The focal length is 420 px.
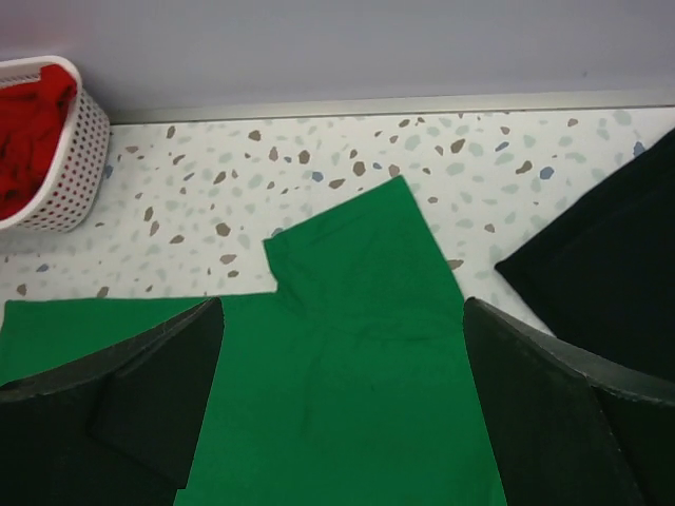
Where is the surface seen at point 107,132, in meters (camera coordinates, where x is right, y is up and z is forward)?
(-0.325, 0.173, 0.559)

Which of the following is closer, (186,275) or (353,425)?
(353,425)

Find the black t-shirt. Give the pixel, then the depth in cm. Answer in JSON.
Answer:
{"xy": [600, 275], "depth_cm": 34.5}

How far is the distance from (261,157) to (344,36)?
16.8cm

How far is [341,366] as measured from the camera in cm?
41.5

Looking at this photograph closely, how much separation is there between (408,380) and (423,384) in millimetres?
14

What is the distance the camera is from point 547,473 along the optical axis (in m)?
0.088

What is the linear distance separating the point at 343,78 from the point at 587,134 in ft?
0.895

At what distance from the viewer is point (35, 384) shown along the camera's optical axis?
7.3 centimetres

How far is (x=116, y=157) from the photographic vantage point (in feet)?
1.853

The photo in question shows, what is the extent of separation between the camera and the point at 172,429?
0.105 m

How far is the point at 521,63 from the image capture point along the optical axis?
43.0cm

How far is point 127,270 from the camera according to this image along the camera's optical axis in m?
0.509

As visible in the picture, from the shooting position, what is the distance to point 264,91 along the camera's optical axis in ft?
1.714

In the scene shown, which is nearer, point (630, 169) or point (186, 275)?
point (630, 169)

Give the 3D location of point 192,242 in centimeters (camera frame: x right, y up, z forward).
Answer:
(-18.4, 2.0, 49.7)

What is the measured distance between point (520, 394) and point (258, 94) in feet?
1.687

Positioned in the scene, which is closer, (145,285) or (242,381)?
(242,381)
